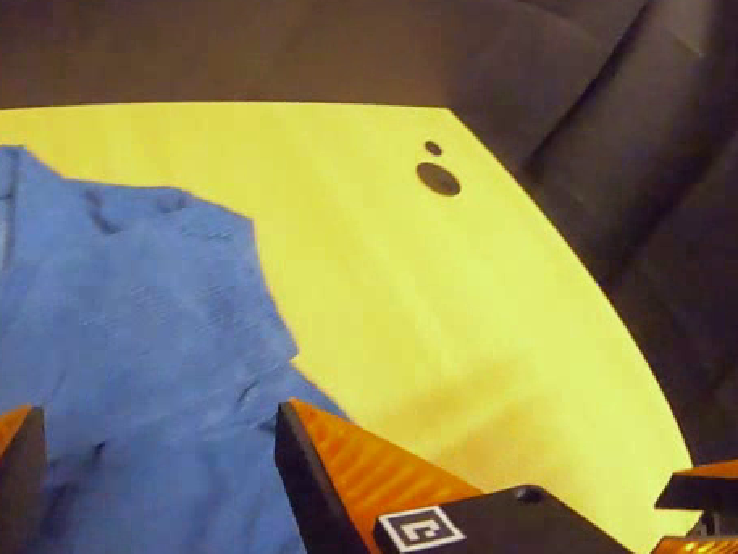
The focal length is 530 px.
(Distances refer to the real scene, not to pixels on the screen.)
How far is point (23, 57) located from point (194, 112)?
0.17 m

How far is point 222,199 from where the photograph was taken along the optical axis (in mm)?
376

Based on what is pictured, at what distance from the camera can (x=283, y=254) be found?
1.215ft

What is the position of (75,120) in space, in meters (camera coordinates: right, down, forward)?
(-0.230, -0.146, 0.349)

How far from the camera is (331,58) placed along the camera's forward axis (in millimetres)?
452

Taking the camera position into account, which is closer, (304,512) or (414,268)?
(304,512)

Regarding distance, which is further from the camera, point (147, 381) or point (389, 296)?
point (389, 296)

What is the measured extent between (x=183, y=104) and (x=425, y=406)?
13.84 inches

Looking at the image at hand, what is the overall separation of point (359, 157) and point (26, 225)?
1.023ft

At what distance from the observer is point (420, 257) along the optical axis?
0.44 meters

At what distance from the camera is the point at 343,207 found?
0.43 m

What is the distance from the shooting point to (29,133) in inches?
12.72

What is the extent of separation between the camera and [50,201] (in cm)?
28.6

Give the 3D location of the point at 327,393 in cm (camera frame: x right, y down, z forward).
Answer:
(-2.2, 8.0, 31.1)

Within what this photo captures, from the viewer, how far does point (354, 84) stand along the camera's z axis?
50.2 centimetres

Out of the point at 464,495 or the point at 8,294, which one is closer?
the point at 464,495

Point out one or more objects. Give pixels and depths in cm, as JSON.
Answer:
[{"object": "shirt", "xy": [92, 367], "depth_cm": 25.1}]

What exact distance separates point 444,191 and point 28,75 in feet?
1.31
